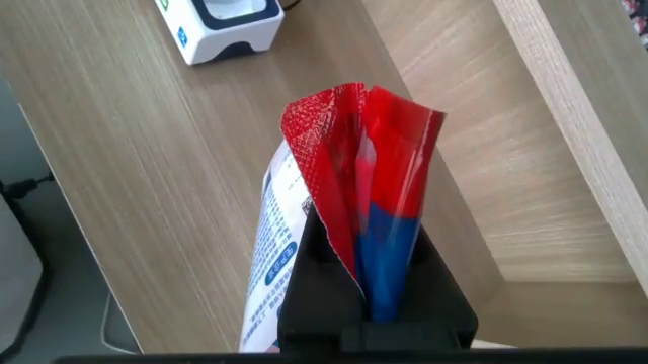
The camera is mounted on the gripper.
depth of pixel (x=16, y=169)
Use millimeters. 796
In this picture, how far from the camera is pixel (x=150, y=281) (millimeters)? 305
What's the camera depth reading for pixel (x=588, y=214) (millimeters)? 379
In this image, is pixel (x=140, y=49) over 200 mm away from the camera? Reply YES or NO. YES.
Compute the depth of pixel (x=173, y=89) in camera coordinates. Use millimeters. 357
